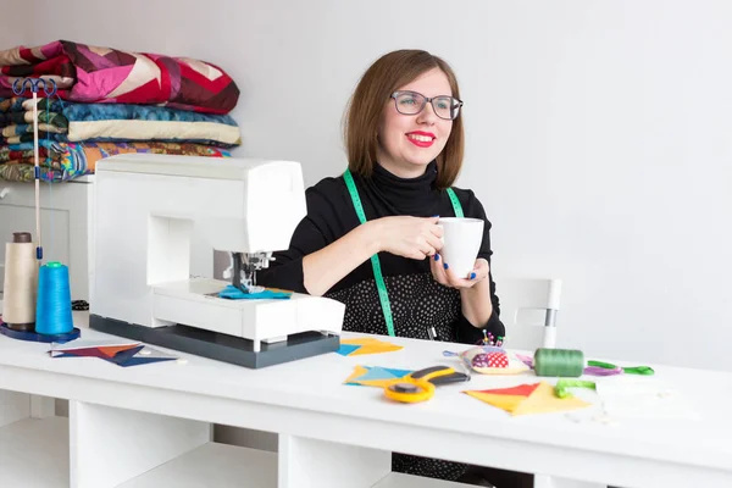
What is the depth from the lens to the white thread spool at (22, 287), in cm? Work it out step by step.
Edges: (23, 231), (18, 330)
Real size across the view: about 18.3 cm
Size in pixels = sqrt((23 - 18)^2 + (330 - 231)^2) = 99 px
Focal length: about 880 px
Distance from the camera = focal length * real size / size in pixels = 880 * 18.3 / 99 = 162.7 cm
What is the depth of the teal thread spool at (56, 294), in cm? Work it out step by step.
Edges: (54, 261), (54, 335)
Real size across the view: about 13.4 cm
Size in pixels = 335 - 261 = 74 px
Distance from the camera = focal length * real size / size in pixels = 880 * 13.4 / 74 = 159.4 cm
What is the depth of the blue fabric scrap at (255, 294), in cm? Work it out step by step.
Edges: (219, 291), (290, 298)
Real size across the view: about 12.1 cm
Size in pixels = sqrt((290 - 219)^2 + (298 - 291)^2) = 71 px
Distance from the camera = focal length * real size / size in pixels = 880 * 12.1 / 71 = 150.0 cm
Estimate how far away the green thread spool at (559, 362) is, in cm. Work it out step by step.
Edges: (533, 362), (585, 364)
Real size across the view: about 8.1 cm
Size in pixels = sqrt((585 - 533)^2 + (364 - 362)^2) = 52 px
Distance from the camera = focal length * real size / size in pixels = 880 * 8.1 / 52 = 137.1 cm
